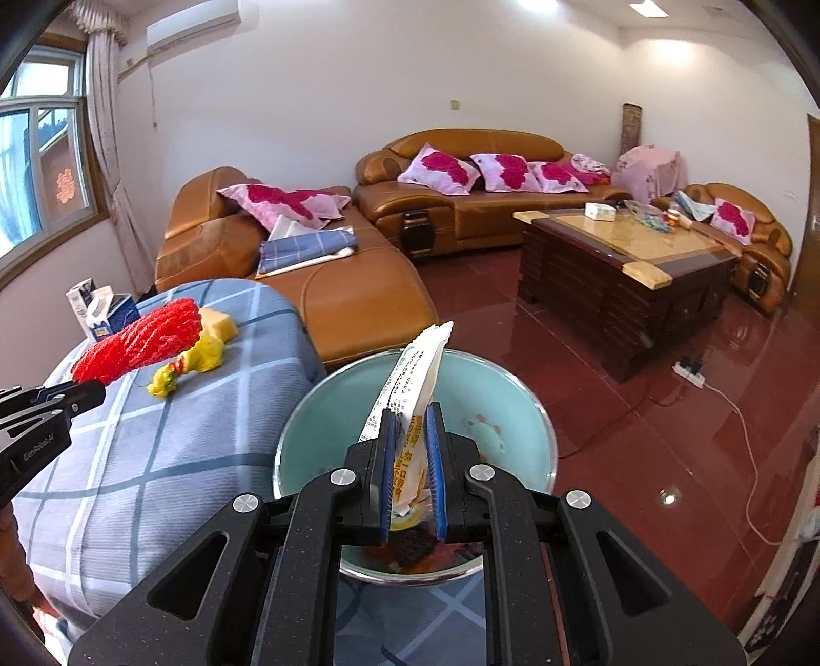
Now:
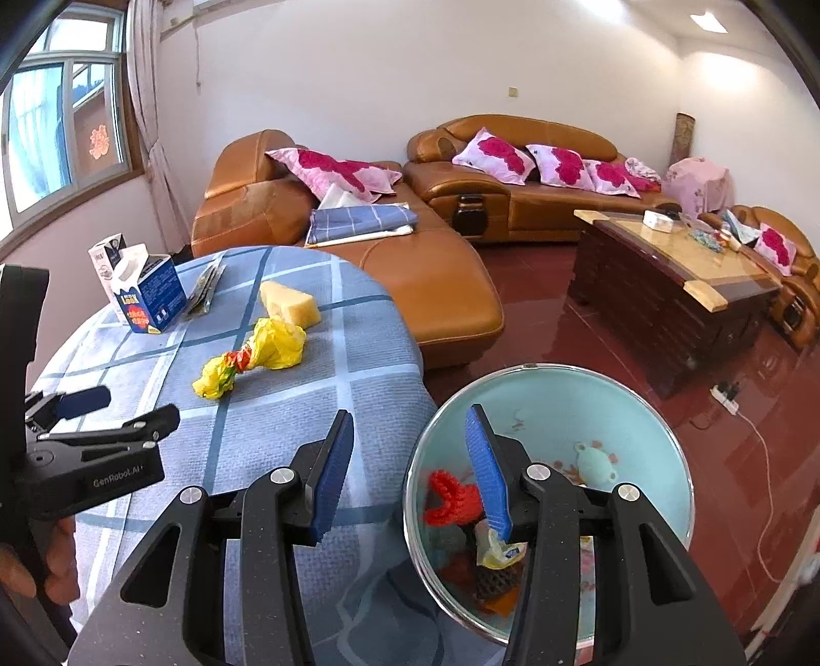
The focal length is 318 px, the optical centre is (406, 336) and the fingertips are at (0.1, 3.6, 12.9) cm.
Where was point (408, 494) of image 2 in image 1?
[281, 449]
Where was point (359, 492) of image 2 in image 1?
[241, 445]
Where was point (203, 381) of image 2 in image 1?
[154, 384]
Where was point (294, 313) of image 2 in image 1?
[217, 329]
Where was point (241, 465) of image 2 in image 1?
[176, 437]
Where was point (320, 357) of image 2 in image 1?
[233, 360]
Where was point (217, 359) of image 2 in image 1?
[163, 367]
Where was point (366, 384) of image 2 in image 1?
[259, 374]
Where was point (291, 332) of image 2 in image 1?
[210, 342]
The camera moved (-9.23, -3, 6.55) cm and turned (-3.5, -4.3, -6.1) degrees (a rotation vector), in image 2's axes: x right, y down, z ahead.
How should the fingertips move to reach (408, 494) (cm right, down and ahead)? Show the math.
Match in image 1: (281, 449)
Lens distortion: too large to triangulate
Depth ≈ 17.3 cm
Right of the camera ≈ 0.2 cm
Down from the camera ≈ 9.5 cm
From the fingertips = (right, down, depth) - fingertips = (0.2, 9.5, 17.3) - (0.1, 3.6, 12.9) = (0.1, 5.9, 4.4) cm
Between the fingers? no
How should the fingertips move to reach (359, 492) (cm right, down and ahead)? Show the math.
Match in image 1: (241, 445)
Lens distortion: too large to triangulate
Depth ≈ 16.2 cm
Right of the camera ≈ -2.6 cm
Down from the camera ≈ 8.8 cm
From the fingertips = (right, down, depth) - fingertips = (-2.6, 8.8, 16.2) - (0.1, 3.6, 12.9) = (-2.7, 5.2, 3.3) cm
Between the fingers? no
